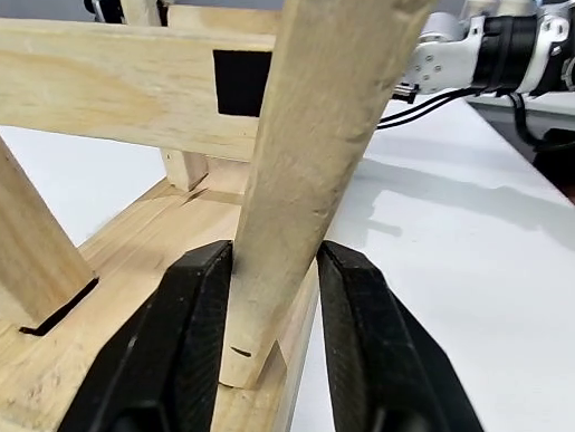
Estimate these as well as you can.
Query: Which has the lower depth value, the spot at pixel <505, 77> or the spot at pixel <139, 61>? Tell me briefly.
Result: The nearer one is the spot at pixel <139, 61>.
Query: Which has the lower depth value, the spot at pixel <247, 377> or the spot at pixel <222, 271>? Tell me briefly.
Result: The nearer one is the spot at pixel <222, 271>.
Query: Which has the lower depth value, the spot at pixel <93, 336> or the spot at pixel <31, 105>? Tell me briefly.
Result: The nearer one is the spot at pixel <31, 105>.
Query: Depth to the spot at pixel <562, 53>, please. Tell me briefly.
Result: The spot at pixel <562, 53> sits about 27.9 cm away.
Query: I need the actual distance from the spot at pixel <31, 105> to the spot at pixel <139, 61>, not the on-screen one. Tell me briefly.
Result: Approximately 4.5 cm.
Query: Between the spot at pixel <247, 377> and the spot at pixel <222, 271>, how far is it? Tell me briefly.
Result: About 7.2 cm apart.
